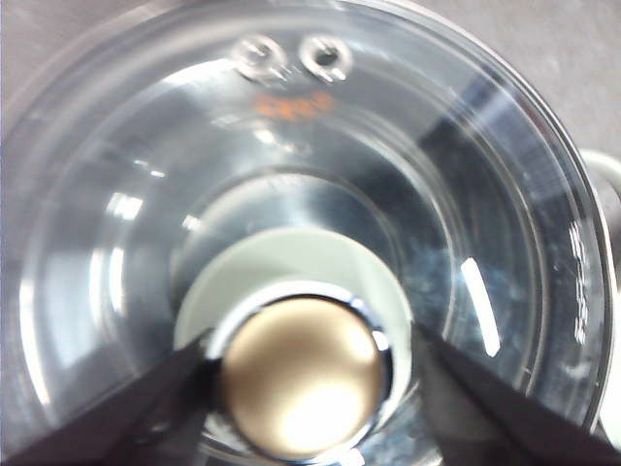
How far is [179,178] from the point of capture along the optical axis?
222 millimetres

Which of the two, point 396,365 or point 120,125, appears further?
point 120,125

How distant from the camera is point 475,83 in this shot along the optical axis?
16.5cm

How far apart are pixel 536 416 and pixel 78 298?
195 millimetres

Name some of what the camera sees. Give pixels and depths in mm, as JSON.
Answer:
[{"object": "lid knob", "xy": [301, 378], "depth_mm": 104}]

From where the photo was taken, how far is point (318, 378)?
10.4 cm

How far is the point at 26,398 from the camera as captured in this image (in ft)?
0.551

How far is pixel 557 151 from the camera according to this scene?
0.537ft

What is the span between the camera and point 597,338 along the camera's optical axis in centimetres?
17.0

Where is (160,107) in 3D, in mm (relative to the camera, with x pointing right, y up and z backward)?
(-61, 47, -166)

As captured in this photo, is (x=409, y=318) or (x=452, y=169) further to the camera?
(x=452, y=169)

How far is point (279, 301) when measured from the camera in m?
0.105

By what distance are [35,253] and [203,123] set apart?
0.273 feet

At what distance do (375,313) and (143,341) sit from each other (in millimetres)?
171

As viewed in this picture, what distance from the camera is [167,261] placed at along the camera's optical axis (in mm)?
248

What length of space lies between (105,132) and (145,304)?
10.8cm

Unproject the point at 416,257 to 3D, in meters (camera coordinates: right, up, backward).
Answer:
(0.054, -0.015, -0.253)

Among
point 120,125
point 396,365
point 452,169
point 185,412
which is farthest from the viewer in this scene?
point 452,169
